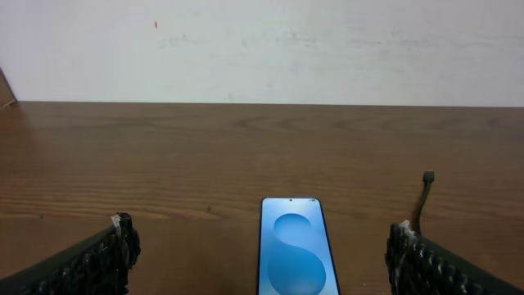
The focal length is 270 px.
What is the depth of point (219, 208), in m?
0.33
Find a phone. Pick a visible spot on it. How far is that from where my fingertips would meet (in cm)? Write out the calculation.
Where the fingertips would meet: pixel (261, 241), depth ≈ 9.5 cm
Phone: pixel (297, 273), depth ≈ 25.2 cm
Ahead = object depth − fingertip depth = 25.2 − 9.5 = 15.7 cm
Right of the fingertips ≈ 3.3 cm
Down from the fingertips ≈ 8.6 cm
Total distance = √(ahead² + right² + down²) = √(15.7² + 3.3² + 8.6²) = 18.2 cm
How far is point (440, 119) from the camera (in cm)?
56.8
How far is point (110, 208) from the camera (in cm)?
33.0
